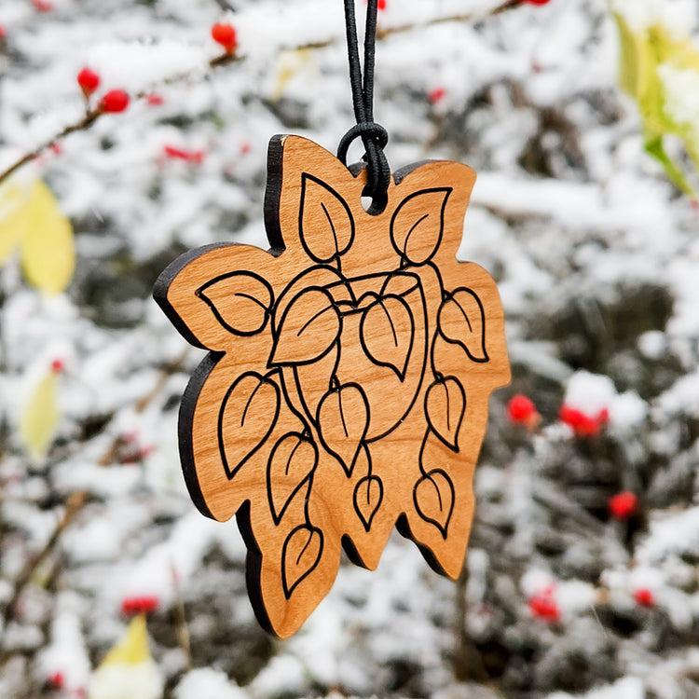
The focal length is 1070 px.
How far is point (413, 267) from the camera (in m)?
0.21
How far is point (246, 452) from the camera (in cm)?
18.9
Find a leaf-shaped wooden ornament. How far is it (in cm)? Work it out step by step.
Location: (336, 375)
Edge pixels: (292, 632), (363, 170)
Span in pixels = √((363 - 292)² + (632 - 170)²) = 467 px
True span ≈ 8.9 cm
Distance = focal length × true span / span in pixels = 1070 × 8.9 / 467 = 20.4 cm
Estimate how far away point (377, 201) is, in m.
0.21
